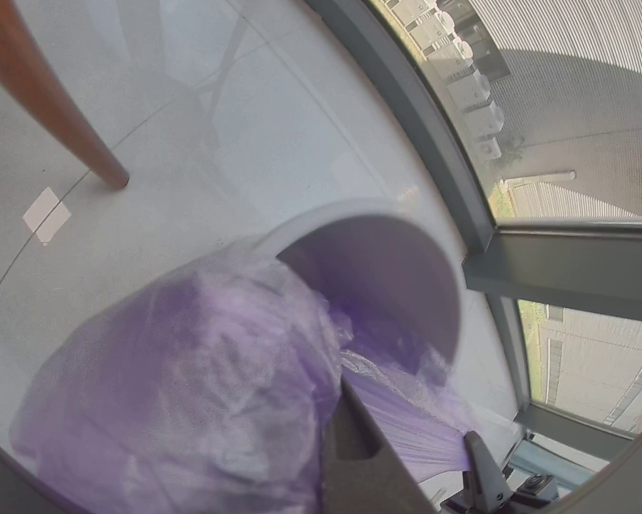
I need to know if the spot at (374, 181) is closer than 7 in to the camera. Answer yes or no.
No

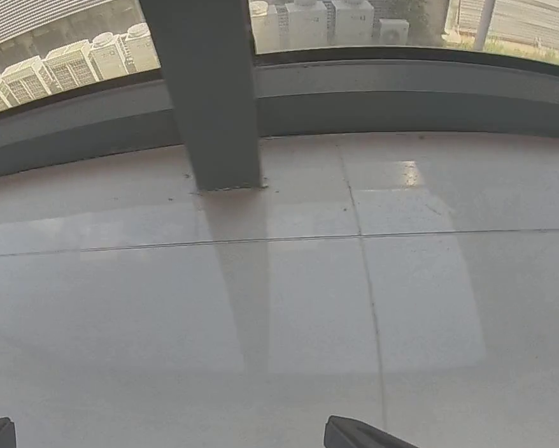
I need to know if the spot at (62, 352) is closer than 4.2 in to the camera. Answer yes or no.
No

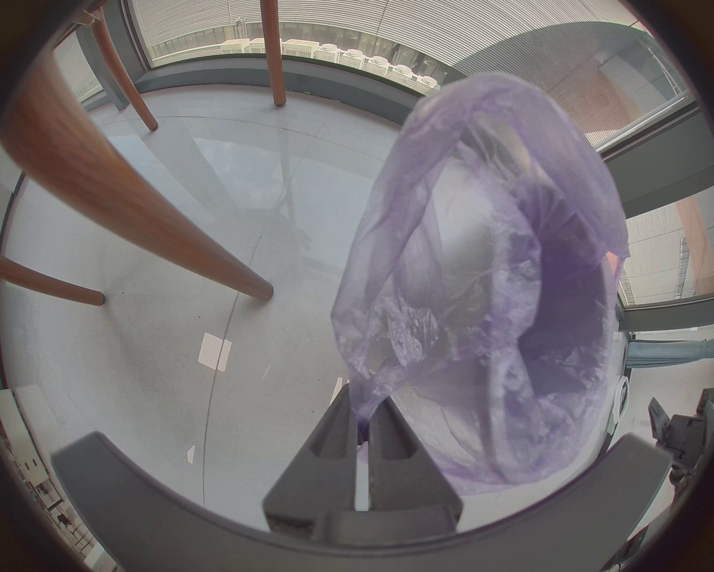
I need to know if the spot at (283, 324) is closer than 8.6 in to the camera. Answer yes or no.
No

